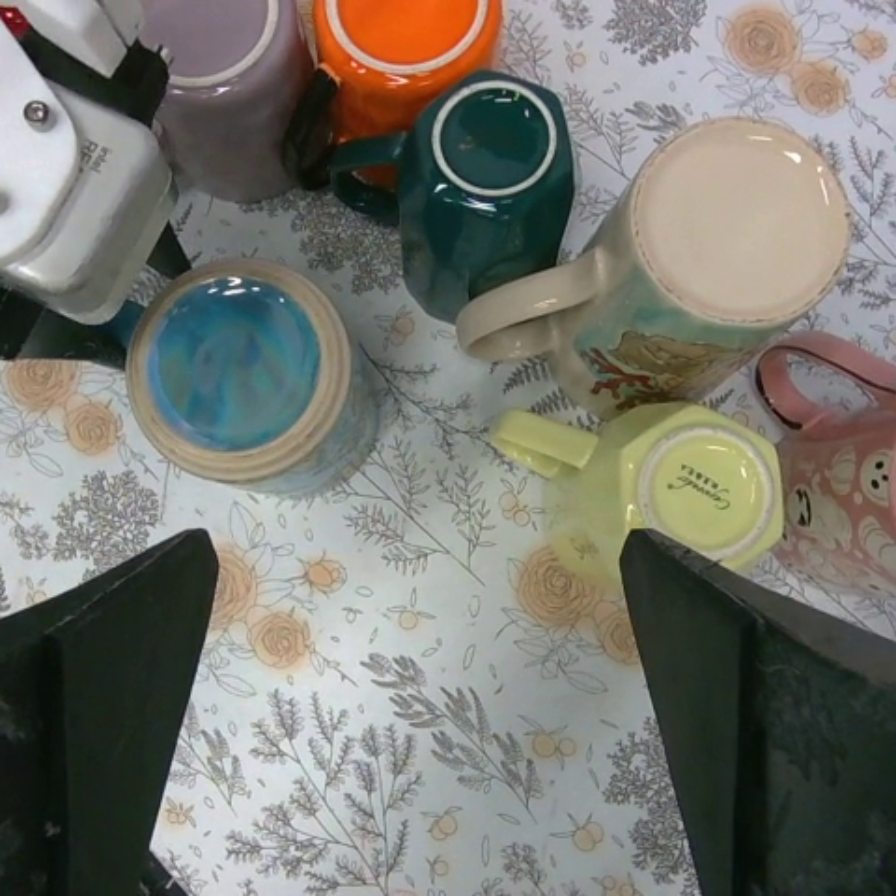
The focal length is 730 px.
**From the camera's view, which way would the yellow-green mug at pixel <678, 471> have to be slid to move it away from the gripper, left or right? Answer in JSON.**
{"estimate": "right"}

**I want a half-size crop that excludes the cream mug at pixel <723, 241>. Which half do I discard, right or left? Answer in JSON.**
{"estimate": "right"}

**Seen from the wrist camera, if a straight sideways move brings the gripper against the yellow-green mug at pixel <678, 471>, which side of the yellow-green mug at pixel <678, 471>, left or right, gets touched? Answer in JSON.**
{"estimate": "left"}

